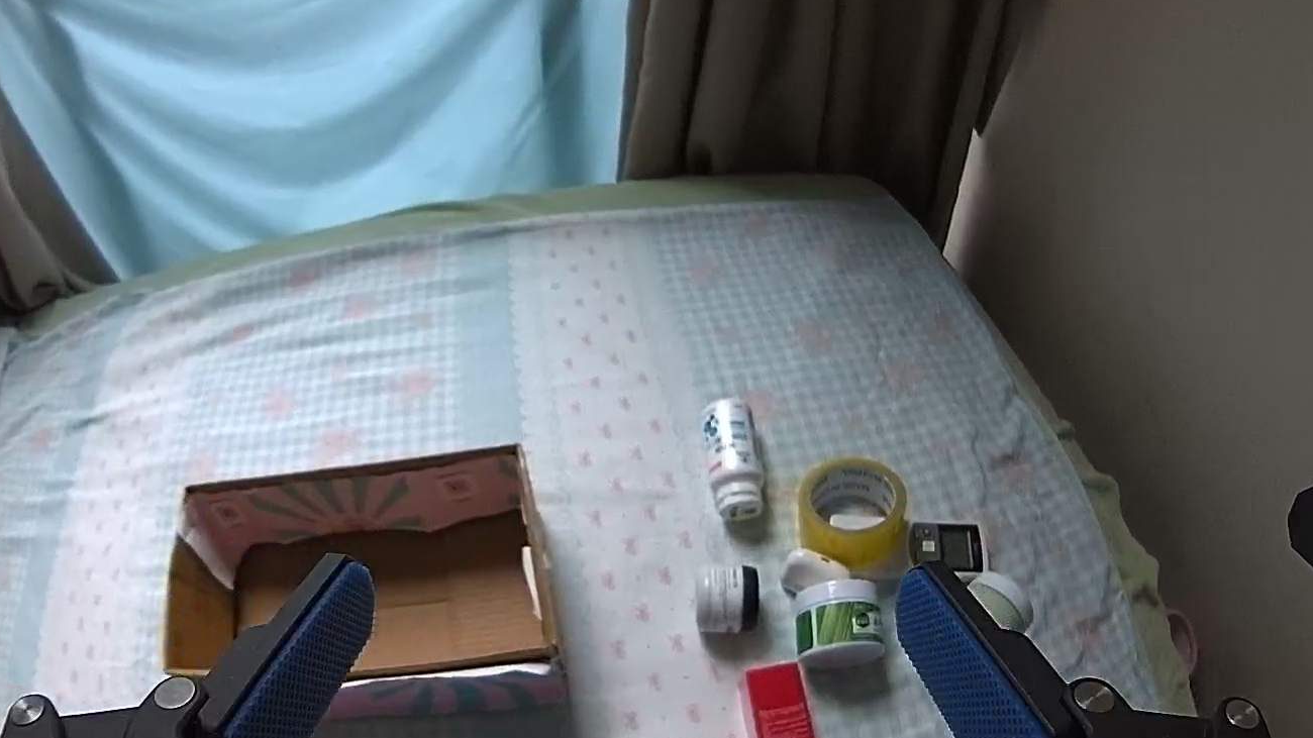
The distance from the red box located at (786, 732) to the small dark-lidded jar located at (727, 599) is 11.4 centimetres.
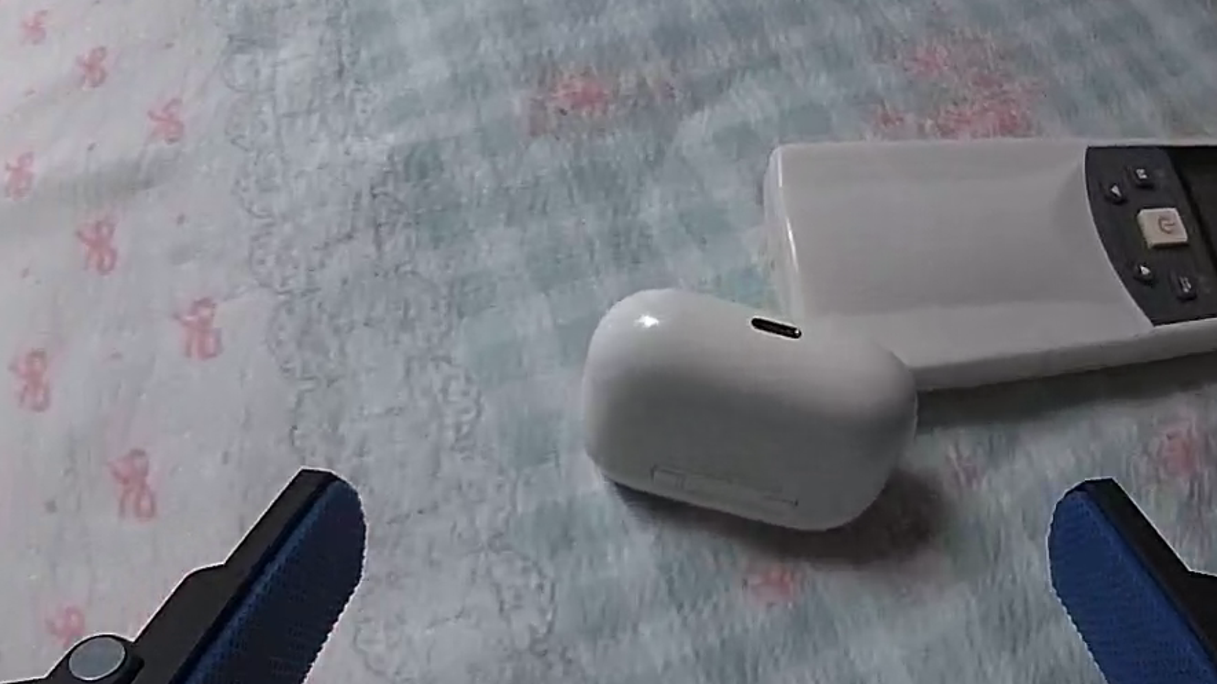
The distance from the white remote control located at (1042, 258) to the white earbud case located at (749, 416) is 8.0 centimetres.
